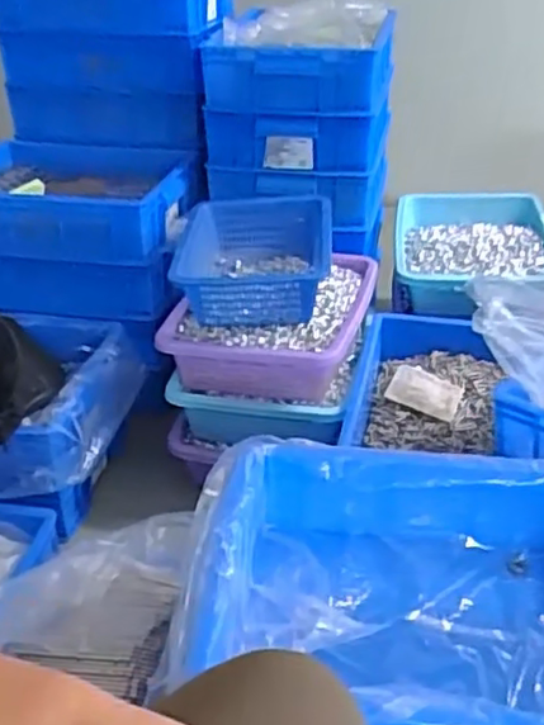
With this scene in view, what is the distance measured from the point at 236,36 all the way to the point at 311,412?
2.439 ft

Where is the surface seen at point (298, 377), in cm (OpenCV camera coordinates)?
(3.9, 2.1, 114.4)

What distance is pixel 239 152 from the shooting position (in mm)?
1377

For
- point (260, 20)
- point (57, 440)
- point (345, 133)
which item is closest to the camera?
point (57, 440)

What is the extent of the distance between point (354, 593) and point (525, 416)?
0.296 m

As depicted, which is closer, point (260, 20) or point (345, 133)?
point (345, 133)

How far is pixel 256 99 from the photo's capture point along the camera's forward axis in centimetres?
132.4

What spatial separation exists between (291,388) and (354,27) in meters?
0.665

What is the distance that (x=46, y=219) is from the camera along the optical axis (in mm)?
1350

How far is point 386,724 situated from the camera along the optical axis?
580 mm

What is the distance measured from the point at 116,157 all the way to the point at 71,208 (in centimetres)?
30.1

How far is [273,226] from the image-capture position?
54.20 inches

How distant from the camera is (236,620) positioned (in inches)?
25.53

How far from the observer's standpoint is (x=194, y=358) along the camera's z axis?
1.167 m

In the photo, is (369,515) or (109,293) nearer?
(369,515)

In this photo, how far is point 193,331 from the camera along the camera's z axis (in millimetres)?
1224

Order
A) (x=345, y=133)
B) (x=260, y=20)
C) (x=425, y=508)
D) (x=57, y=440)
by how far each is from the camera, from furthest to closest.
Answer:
(x=260, y=20) → (x=345, y=133) → (x=57, y=440) → (x=425, y=508)

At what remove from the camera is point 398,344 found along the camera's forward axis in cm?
133.9

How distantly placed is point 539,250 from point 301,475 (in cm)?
78.2

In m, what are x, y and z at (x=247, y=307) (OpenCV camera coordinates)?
(-0.035, -0.081, 1.149)

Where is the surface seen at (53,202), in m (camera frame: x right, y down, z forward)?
(-0.373, -0.274, 1.329)

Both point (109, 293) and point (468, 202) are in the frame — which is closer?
point (109, 293)

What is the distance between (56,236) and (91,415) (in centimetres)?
35.1
